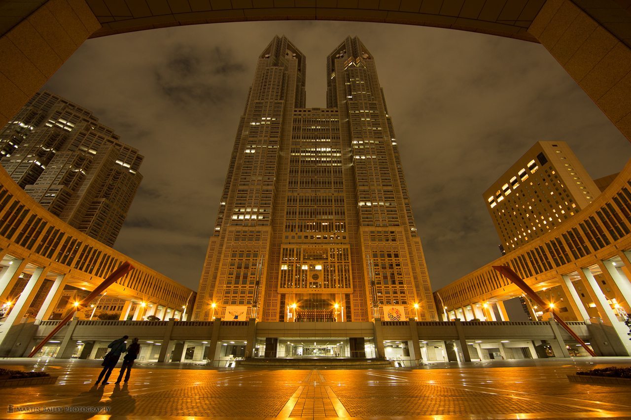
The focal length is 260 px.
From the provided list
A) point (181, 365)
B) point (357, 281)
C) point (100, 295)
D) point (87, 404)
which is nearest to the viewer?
point (87, 404)

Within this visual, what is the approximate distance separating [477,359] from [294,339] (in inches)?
1193

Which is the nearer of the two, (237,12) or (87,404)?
(87,404)

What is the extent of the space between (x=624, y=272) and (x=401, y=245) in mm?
41822

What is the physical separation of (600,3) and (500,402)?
855 centimetres

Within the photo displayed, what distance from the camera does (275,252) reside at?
3127 inches

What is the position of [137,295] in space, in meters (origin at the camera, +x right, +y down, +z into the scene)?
(-40.80, 19.53, 60.16)

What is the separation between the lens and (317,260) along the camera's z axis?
75062mm

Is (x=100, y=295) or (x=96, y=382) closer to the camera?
(x=96, y=382)

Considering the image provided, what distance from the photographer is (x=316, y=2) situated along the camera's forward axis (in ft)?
23.0

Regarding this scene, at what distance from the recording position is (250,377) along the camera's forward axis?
39.5ft

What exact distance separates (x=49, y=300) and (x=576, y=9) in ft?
209

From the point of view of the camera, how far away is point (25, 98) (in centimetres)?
579

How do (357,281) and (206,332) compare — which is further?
(357,281)

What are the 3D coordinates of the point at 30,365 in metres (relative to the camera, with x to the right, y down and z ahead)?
(-19.21, 10.46, 17.70)

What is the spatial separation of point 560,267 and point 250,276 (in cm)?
6427

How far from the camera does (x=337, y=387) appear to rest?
7930mm

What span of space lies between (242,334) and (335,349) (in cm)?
3188

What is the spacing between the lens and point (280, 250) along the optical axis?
79250mm

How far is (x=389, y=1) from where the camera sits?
6.76 m

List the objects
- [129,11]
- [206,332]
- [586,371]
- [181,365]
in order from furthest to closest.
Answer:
[206,332] → [181,365] → [586,371] → [129,11]

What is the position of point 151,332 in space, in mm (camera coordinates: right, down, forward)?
(-23660, 17594, 37812)

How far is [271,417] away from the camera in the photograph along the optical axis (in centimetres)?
377
